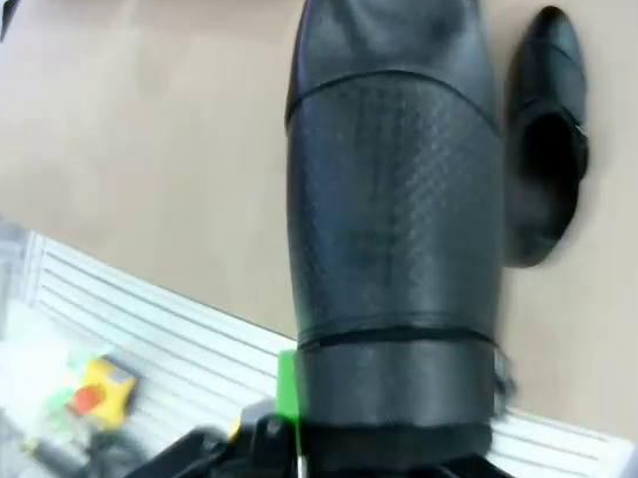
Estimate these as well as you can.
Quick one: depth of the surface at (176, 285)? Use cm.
It's 42.1 cm away.
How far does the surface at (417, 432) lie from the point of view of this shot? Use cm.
9.2 cm, roughly.
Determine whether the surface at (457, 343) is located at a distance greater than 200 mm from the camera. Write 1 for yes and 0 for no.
0
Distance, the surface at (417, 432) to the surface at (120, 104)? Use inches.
My estimate is 18.7 in.
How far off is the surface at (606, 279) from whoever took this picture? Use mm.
It's about 344 mm away.
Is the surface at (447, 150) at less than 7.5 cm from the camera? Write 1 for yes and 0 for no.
0
